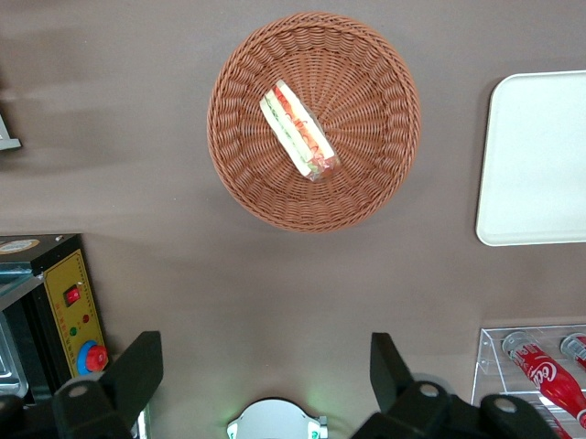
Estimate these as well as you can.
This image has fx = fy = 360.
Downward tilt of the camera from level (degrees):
72 degrees
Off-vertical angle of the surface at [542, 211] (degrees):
90 degrees
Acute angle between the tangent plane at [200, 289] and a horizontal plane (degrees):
0 degrees
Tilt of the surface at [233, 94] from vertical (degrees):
29 degrees
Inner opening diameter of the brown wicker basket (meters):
0.274 meters
